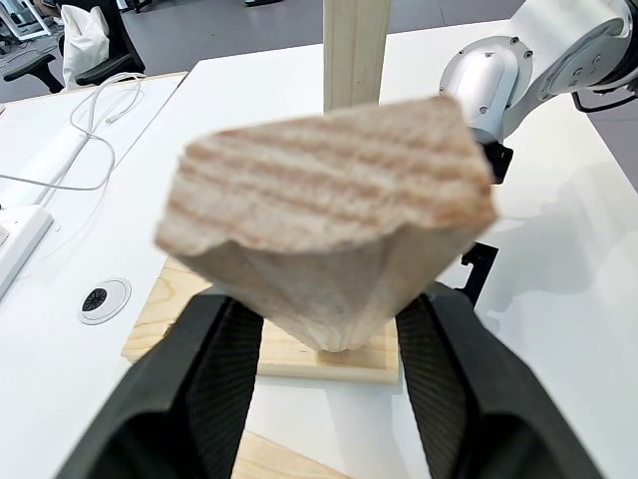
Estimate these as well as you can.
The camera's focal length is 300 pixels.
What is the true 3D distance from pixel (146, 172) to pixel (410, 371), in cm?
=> ~48.1 centimeters
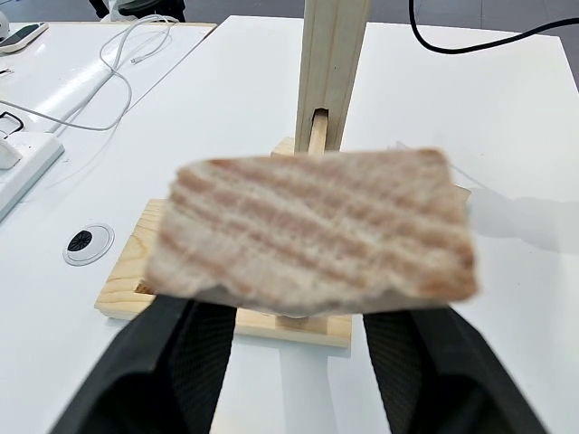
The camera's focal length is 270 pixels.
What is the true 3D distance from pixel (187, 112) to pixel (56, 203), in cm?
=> ~23.3 centimeters
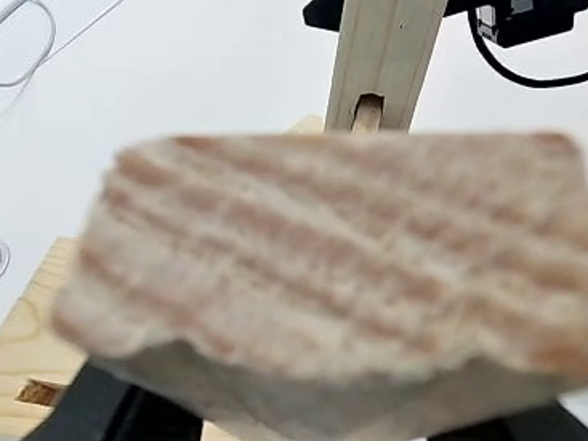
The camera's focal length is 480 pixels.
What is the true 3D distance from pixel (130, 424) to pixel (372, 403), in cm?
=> ~3.1 centimeters
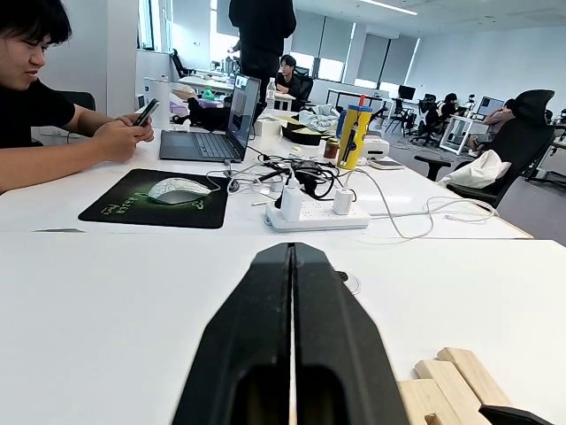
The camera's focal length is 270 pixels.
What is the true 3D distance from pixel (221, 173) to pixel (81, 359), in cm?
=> ~57.1 centimeters
